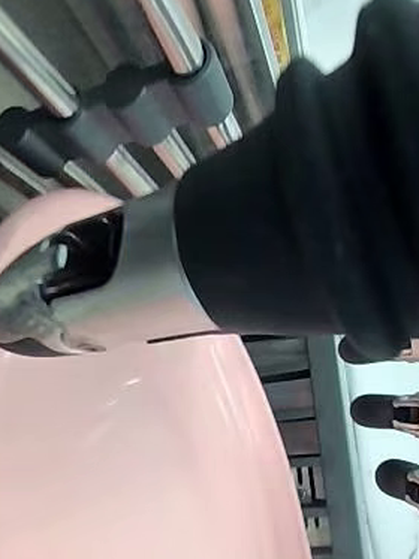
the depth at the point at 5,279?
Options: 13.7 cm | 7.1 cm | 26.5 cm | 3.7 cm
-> 7.1 cm
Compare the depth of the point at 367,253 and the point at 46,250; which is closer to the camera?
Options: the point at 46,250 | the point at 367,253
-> the point at 367,253
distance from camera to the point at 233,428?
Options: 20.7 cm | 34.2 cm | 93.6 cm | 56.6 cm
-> 20.7 cm
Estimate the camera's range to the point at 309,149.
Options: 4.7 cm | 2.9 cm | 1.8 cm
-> 4.7 cm
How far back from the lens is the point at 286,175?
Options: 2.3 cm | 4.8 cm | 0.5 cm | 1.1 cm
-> 4.8 cm
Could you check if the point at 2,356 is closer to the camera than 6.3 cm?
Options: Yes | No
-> No
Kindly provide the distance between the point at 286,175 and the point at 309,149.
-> 0.3 cm
